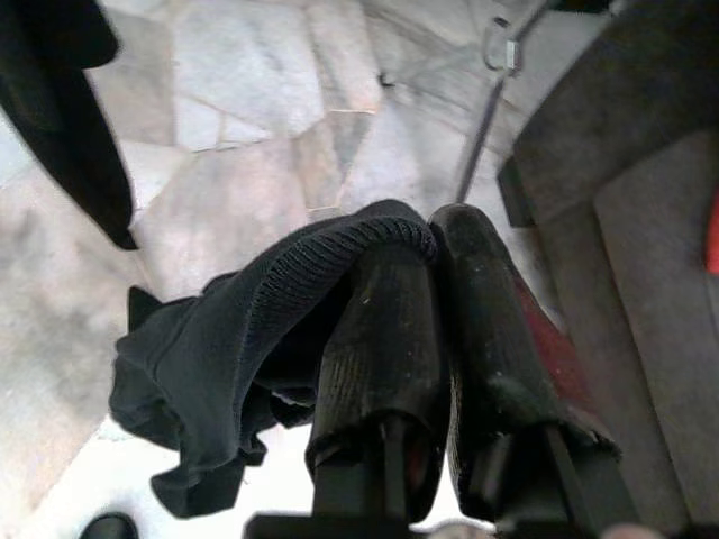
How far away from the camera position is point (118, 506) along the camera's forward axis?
0.581 metres

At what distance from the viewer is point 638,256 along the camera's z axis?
0.602 m

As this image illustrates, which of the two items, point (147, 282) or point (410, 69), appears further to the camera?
point (410, 69)

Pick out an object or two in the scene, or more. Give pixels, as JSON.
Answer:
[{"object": "black garment", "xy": [235, 358]}]

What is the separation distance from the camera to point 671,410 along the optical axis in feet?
1.911

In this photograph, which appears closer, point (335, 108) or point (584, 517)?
point (584, 517)

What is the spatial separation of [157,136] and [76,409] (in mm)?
444

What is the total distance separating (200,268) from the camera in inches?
28.07

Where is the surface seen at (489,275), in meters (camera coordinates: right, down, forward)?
(0.019, 0.002, 0.069)

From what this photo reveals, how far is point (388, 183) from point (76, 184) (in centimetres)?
56.8

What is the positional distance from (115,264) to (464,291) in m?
0.717

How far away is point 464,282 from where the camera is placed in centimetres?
6.9

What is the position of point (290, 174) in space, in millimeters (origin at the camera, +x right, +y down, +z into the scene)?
(-128, -161, 820)

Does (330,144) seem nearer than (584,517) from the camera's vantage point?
No

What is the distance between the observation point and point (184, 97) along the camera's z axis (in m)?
0.810

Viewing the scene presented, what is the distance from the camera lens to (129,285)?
672 millimetres

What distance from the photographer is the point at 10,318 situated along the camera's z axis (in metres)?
0.611
